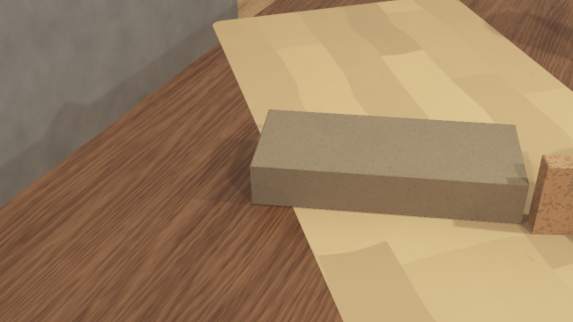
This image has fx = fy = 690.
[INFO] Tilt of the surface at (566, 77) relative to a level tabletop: 0°
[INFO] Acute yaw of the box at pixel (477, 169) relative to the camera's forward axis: 80°
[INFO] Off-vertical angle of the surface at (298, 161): 90°
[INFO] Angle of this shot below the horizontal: 35°
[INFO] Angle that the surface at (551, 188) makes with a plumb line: 0°
